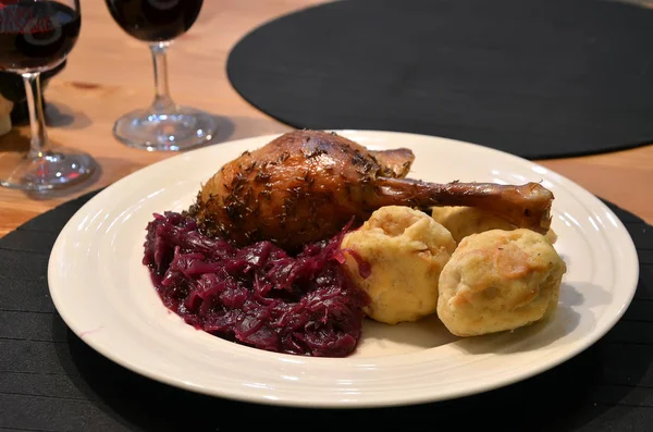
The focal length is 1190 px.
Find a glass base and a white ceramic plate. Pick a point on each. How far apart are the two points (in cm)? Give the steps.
Glass base: pixel (165, 130), depth ≈ 83.6 cm
White ceramic plate: pixel (383, 353), depth ≈ 54.4 cm
Offset in the image plane ≈ 18.5 cm
Depth offset = 83.6 − 54.4 = 29.2 cm
Total distance = √(offset in the image plane² + depth offset²) = √(18.5² + 29.2²) = 34.6 cm
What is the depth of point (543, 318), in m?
0.537
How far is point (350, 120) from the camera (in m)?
0.839
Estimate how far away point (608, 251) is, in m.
0.593
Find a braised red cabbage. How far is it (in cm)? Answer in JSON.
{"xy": [256, 288], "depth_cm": 57.4}
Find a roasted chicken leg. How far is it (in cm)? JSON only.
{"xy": [339, 193], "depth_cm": 59.3}
